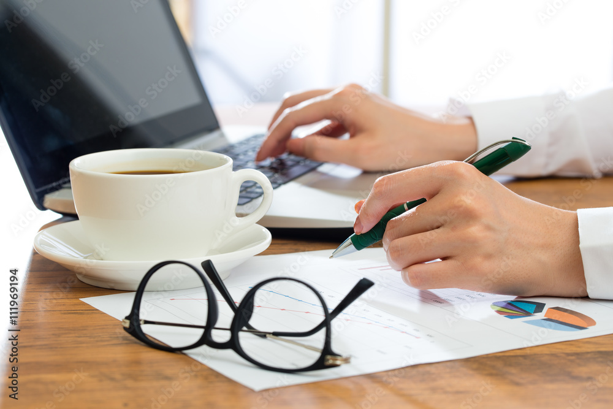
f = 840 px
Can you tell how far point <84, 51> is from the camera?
75.7 centimetres
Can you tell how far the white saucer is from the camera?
50.9 centimetres
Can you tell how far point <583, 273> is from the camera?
52.6 centimetres
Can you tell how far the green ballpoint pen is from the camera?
55.1 centimetres
